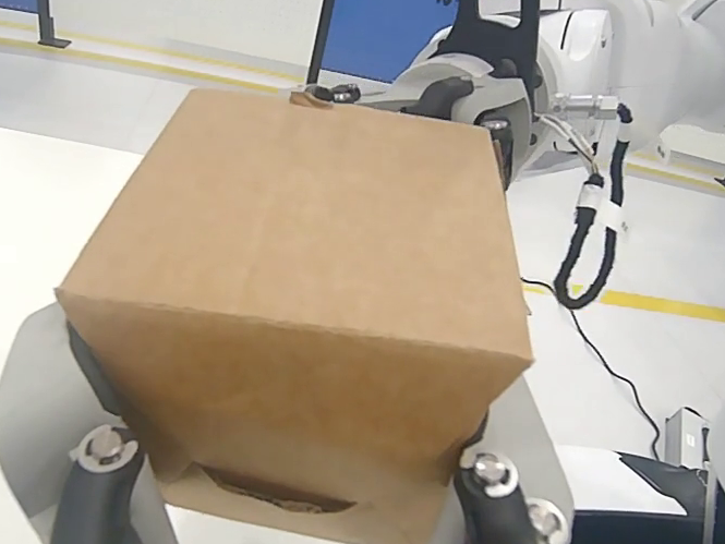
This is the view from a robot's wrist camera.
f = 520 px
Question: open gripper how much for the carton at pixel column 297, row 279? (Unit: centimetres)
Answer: 7.6

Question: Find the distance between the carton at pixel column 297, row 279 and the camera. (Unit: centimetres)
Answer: 8.7

